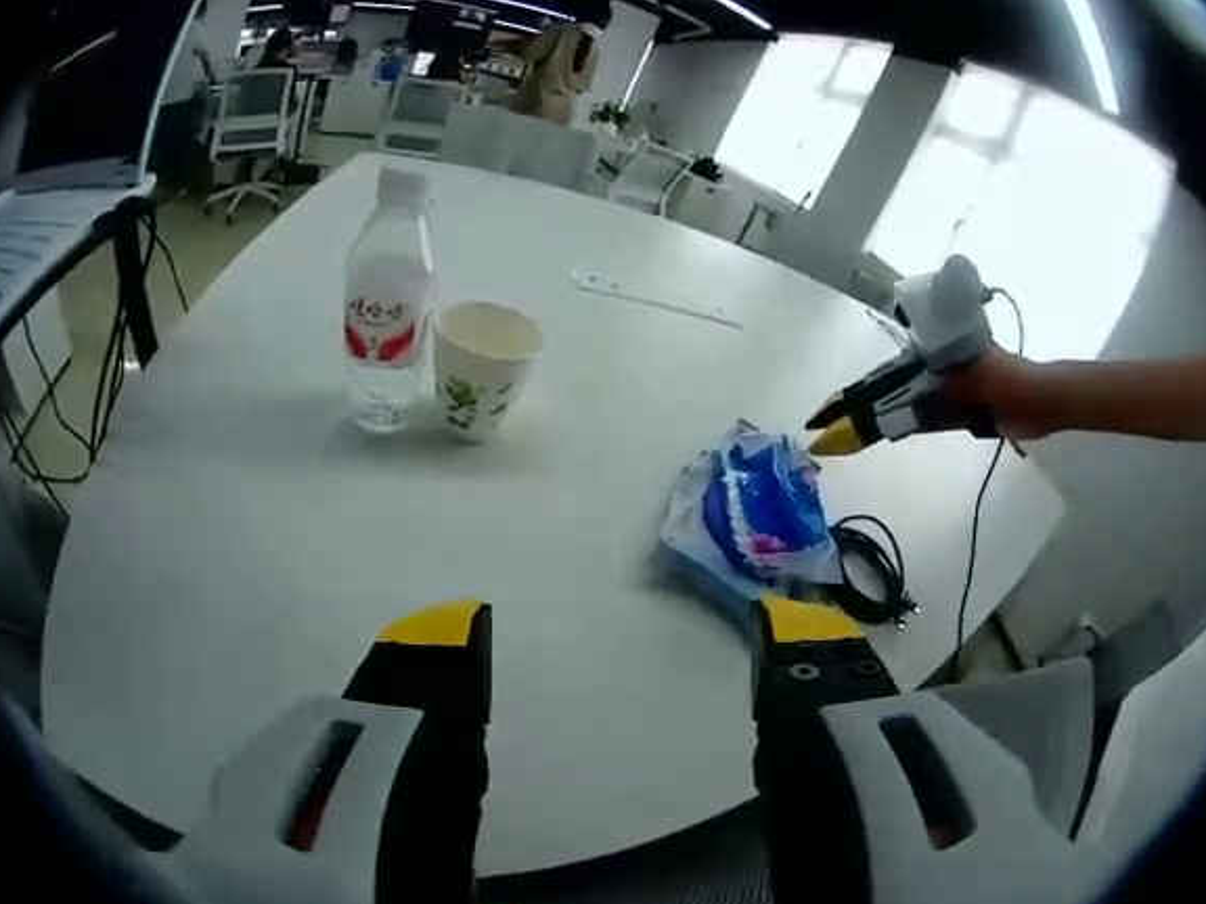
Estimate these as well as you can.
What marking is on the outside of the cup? The cup has a green leaf design on it.
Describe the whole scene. A large white table in an office holds a clear bottle, a cup, a flat white strip, a blue item in clear plastic packaging and a coiled black cable. A gripper with yellow-tipped jaws is in the foreground, and a person's arm reaches in from the right holding another gripper. Chairs, desks, plants and bright windows are in the background.
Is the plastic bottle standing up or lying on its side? The plastic bottle is standing upright.
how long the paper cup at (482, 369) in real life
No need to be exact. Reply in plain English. From one end to the other, the paper cup at (482, 369) is roughly 9 cm.
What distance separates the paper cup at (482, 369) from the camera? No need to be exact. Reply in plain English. Relative to the camera, the paper cup at (482, 369) sits at a depth of 26 cm.
